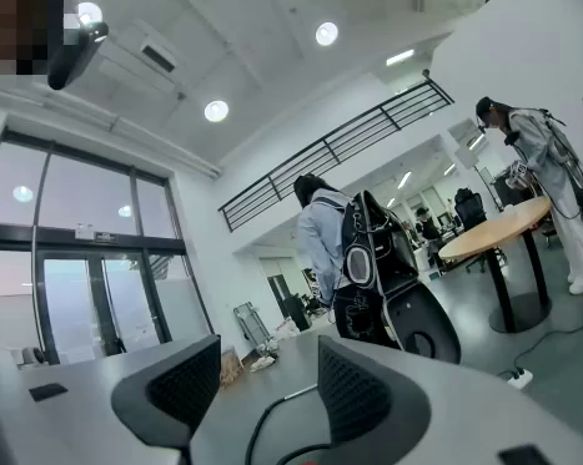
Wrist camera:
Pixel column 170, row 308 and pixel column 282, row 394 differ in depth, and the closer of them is pixel column 282, row 394.
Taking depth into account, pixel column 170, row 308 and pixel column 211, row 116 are 394 cm apart.
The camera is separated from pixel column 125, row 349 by 166 cm.
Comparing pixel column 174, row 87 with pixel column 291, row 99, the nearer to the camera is pixel column 174, row 87.
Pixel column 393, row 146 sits 361 cm from the camera.
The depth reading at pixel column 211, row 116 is 351 cm.
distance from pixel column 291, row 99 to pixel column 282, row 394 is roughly 581 cm
